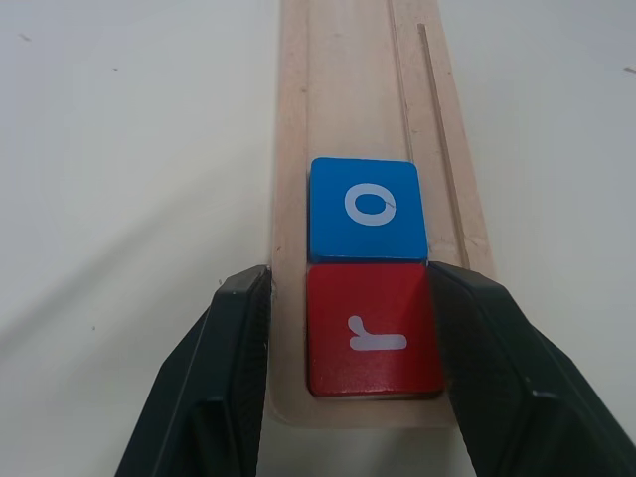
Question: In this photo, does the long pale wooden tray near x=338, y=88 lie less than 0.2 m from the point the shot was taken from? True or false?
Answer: true

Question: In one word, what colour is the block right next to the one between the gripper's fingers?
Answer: Blue

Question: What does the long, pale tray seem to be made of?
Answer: It seems to be made of wood.

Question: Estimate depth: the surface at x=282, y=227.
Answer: That's 0.109 m.

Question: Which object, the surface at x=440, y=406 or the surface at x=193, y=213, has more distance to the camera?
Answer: The surface at x=193, y=213 sits farther back.

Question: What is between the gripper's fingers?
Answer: A red block

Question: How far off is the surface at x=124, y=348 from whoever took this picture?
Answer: It's 0.099 m away.

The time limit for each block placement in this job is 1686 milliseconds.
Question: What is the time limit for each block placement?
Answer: The time limit for each block placement is 1686 milliseconds.

